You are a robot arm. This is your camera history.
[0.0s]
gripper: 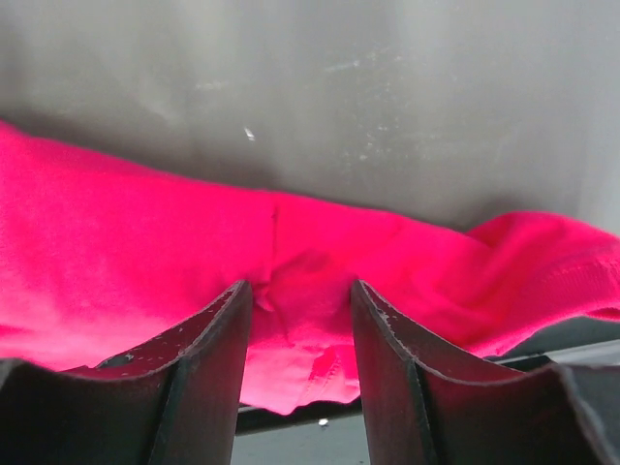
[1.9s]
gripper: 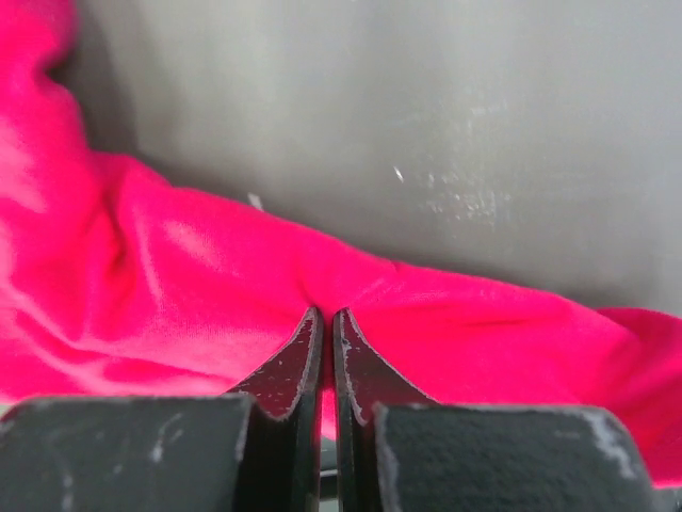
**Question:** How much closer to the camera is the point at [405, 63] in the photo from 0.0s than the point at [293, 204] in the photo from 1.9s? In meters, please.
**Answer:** 0.025 meters

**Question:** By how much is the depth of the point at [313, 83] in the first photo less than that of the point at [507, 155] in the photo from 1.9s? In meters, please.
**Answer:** 0.025 meters

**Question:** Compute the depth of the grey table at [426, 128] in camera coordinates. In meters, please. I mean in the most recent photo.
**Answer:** 0.175 meters

